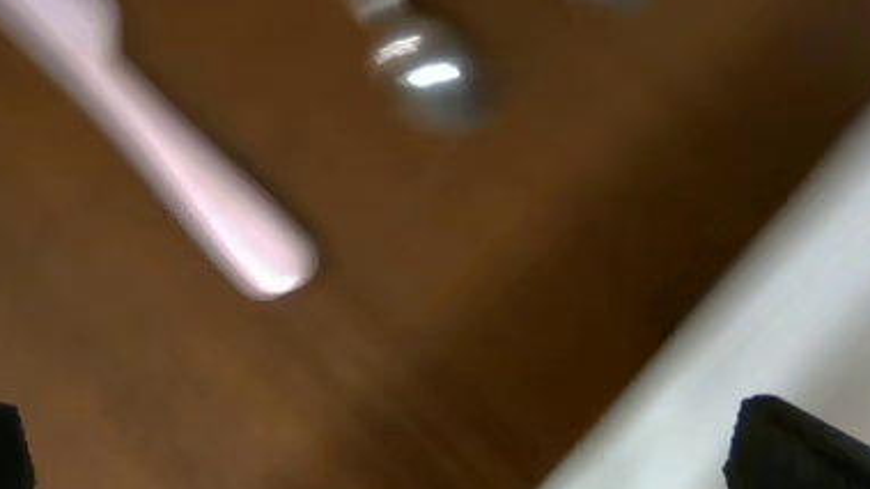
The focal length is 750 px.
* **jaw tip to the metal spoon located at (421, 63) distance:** 17.6 cm.
